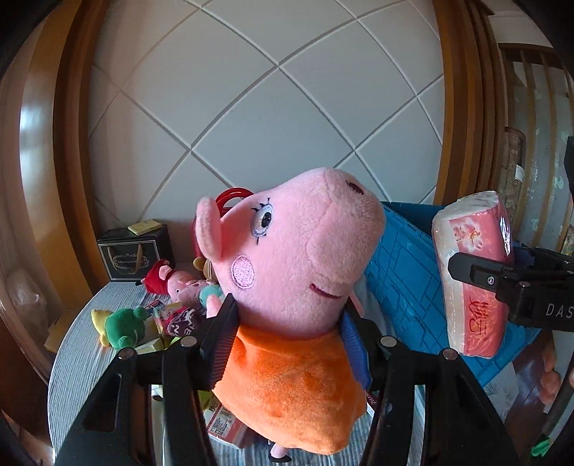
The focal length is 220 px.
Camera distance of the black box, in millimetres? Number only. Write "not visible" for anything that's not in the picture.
610
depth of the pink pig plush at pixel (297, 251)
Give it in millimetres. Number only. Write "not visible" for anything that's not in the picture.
92
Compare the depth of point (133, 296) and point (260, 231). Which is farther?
point (133, 296)
